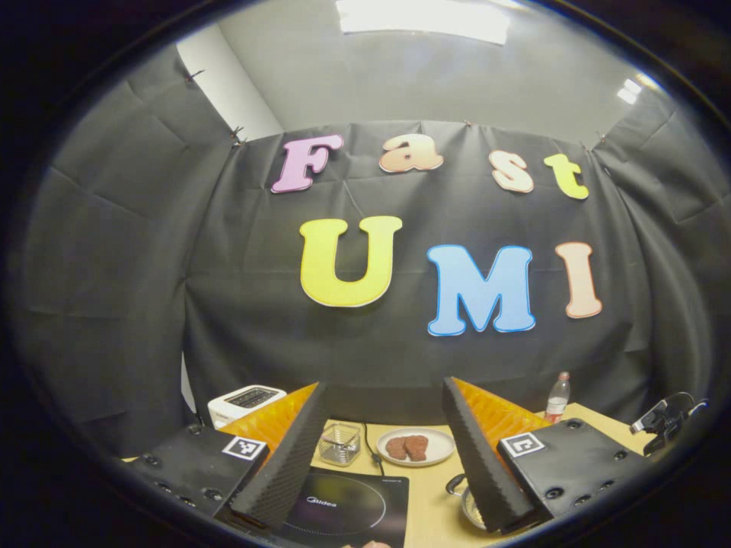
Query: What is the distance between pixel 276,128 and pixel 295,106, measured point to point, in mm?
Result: Estimated: 365 mm.
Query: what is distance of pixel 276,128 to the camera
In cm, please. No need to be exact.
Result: 214 cm from the camera.
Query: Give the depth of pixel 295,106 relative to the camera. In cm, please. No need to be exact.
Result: About 195 cm from the camera.
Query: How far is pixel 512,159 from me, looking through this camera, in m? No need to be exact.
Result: The camera is 0.83 m from pixel 512,159.
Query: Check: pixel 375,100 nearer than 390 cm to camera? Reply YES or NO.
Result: YES
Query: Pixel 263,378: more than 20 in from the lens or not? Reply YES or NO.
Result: YES
